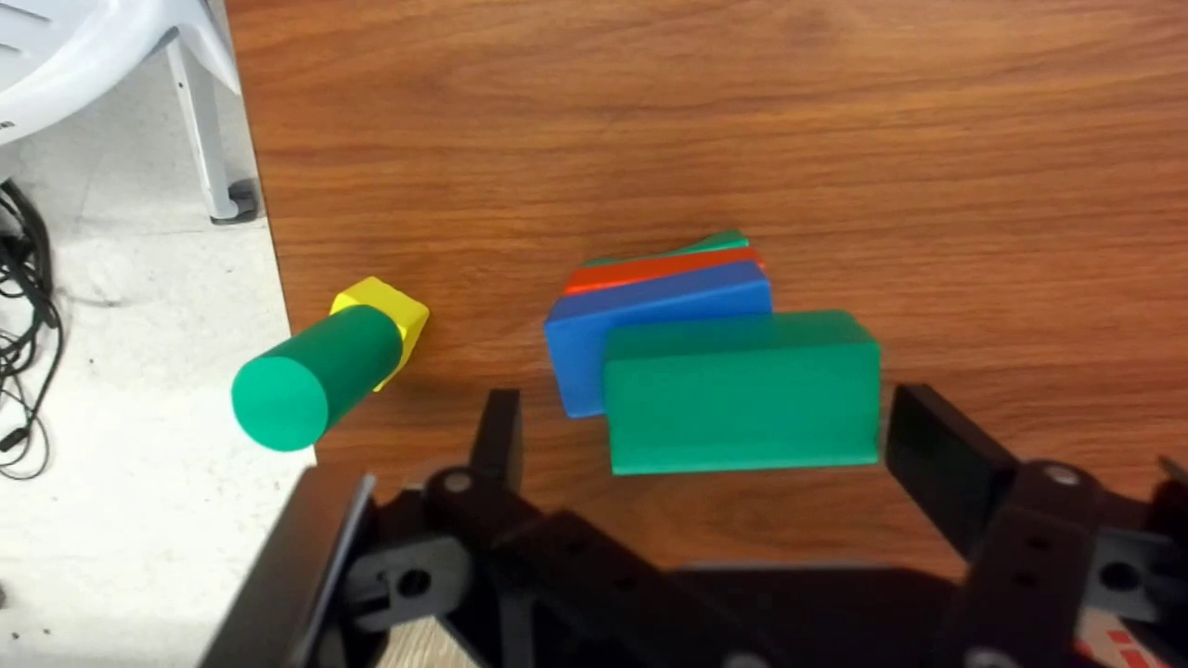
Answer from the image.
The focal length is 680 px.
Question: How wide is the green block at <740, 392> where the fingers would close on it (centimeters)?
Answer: 3.9

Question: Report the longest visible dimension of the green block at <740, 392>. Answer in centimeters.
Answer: 6.2

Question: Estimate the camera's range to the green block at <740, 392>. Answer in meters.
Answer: 0.159

